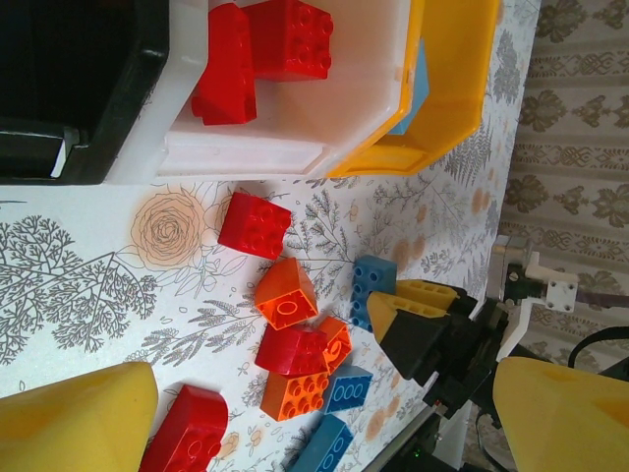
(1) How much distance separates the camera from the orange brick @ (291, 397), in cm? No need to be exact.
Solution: 27 centimetres
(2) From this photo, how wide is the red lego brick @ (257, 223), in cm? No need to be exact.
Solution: 3 centimetres
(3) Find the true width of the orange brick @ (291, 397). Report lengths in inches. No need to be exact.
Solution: 1 inch
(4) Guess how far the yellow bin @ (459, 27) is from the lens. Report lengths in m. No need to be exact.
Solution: 0.27 metres
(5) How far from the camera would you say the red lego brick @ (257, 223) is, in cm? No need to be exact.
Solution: 21 centimetres
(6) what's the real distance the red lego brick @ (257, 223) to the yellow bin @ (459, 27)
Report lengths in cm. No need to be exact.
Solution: 20 centimetres
